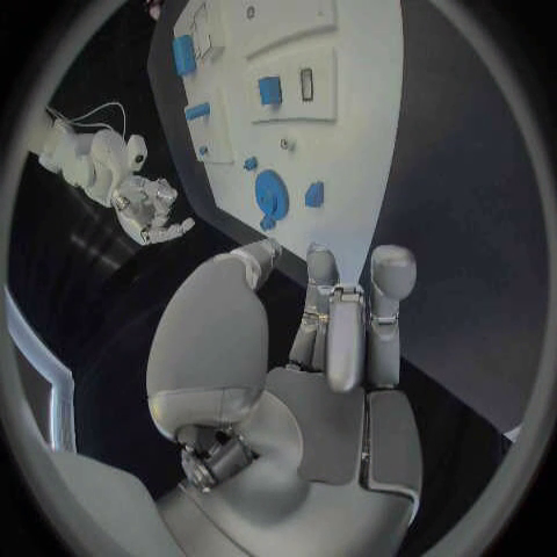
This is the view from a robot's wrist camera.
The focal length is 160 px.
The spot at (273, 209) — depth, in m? 0.230 m
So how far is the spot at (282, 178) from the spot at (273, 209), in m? 0.040 m
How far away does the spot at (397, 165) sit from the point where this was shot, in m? 0.104 m
